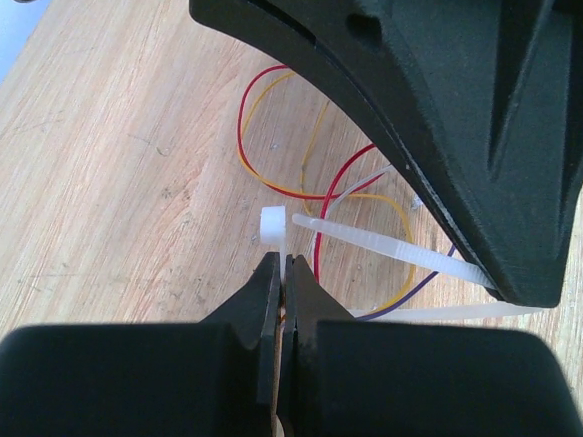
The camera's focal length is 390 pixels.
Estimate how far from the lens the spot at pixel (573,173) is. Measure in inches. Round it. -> about 4 inches
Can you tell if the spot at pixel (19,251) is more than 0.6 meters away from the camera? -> no
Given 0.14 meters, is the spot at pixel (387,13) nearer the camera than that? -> yes
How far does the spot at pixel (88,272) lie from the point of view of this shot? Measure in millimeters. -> about 292 millimeters
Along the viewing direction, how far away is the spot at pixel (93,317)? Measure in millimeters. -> about 272 millimeters
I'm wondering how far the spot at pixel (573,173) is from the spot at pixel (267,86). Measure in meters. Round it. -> about 0.25 meters
